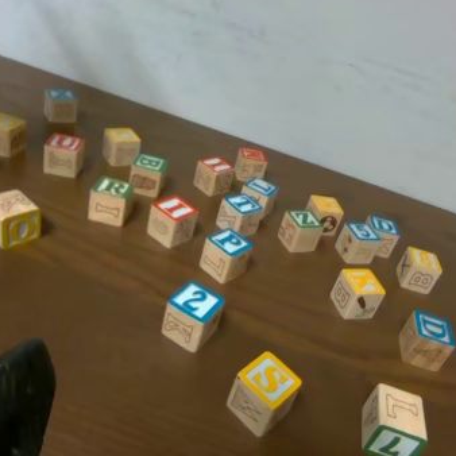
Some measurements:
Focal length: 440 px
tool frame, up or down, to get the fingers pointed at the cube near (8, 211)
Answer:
Down.
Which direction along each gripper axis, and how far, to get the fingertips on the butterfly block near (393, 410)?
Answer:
7.8 cm right, 14.9 cm down, 12.0 cm forward.
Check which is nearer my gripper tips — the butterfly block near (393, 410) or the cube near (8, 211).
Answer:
The butterfly block.
